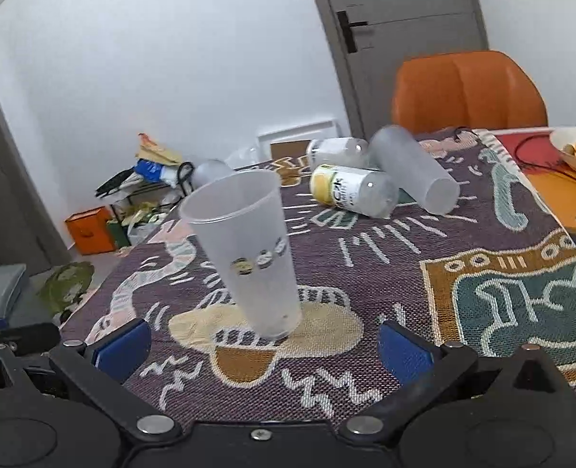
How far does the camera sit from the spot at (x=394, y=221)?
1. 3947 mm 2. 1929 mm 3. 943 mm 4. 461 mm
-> 4.
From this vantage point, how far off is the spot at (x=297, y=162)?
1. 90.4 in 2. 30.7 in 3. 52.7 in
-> 2.
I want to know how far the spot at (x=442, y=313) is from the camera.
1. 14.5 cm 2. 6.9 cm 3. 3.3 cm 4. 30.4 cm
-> 4.
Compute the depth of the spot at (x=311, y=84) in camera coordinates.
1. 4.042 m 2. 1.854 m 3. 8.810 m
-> 2.
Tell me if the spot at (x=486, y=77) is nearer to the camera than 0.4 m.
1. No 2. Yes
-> 1.
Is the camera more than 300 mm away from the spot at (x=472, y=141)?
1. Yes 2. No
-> 1.
